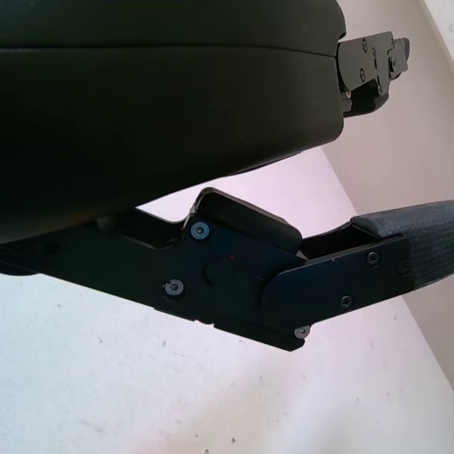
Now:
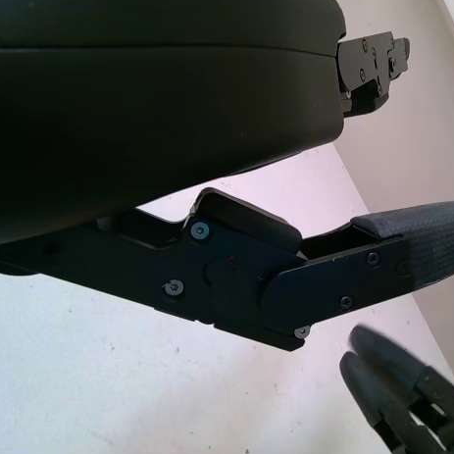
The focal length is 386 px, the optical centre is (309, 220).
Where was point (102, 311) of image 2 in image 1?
[90, 306]
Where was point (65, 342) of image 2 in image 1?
[54, 335]
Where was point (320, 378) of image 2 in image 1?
[306, 372]
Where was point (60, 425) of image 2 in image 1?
[50, 413]
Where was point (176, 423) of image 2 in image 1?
[164, 412]
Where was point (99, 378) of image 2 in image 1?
[88, 370]
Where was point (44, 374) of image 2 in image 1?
[34, 365]
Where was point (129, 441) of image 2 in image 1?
[118, 429]
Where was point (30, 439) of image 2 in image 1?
[21, 426]
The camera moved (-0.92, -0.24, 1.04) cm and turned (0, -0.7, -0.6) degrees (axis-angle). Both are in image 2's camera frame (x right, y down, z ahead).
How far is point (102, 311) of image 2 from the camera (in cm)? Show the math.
Match in image 1: (90, 306)
Lens distortion: small
With the camera's turn undone = (90, 306) rotated by (0, 0.7, 0.6) degrees = (95, 303)
Parallax in y = 303 - 311 = -8 px, too small to triangulate
Depth ~ 21.2 cm
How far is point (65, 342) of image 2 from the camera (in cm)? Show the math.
Match in image 1: (54, 335)
Lens distortion: small
With the camera's turn undone = (54, 335) rotated by (0, 0.7, 0.6) degrees = (60, 331)
Parallax in y = 331 - 342 = -11 px
Pixels from centre = 331 - 220 = 111 px
Depth = (focal length * move down - pixels from centre * move ahead) / parallax = (386 * (-0.24) - 111 * 1.04) / (-11) = (-92.64 - 115.44) / (-11) = -208.08 / (-11) = 18.9 cm
